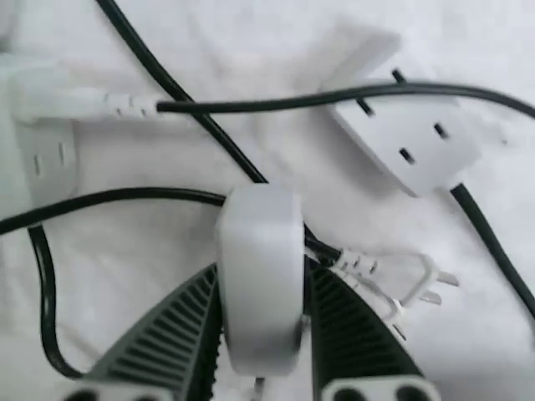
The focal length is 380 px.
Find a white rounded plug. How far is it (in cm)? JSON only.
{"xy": [259, 242], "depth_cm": 9.8}
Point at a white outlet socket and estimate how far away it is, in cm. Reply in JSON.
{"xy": [409, 133], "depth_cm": 12.0}
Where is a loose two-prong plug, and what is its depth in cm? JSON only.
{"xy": [409, 281], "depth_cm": 16.1}
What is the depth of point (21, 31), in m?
0.107
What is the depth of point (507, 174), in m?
0.130
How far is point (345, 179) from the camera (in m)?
0.133
